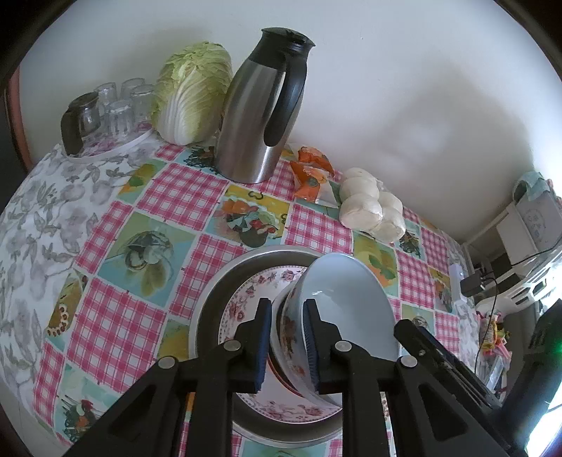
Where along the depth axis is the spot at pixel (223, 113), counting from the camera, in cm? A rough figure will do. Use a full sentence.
The distance between the lens and the spot at pixel (223, 113) is 29 cm.
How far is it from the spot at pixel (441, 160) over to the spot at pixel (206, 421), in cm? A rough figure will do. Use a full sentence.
Measured point to point, the spot at pixel (441, 160) and the spot at pixel (206, 421) are 67 cm apart.
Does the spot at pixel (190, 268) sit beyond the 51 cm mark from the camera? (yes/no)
No.
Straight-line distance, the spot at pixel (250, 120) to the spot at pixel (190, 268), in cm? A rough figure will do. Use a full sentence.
From the spot at pixel (250, 120) to the spot at pixel (190, 268) it is 23 cm.
